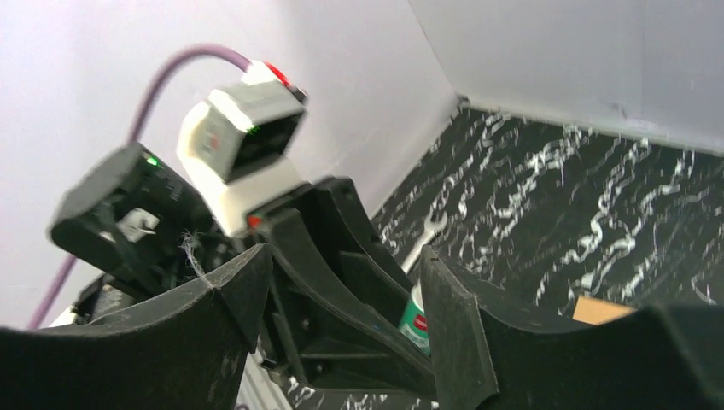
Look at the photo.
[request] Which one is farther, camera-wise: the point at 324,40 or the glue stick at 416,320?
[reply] point at 324,40
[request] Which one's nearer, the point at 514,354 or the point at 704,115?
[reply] point at 514,354
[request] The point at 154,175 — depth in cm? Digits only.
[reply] 20.8
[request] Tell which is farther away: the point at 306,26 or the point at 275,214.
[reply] point at 306,26
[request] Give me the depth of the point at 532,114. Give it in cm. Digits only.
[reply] 73.2
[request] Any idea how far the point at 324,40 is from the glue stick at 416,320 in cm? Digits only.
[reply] 61.3
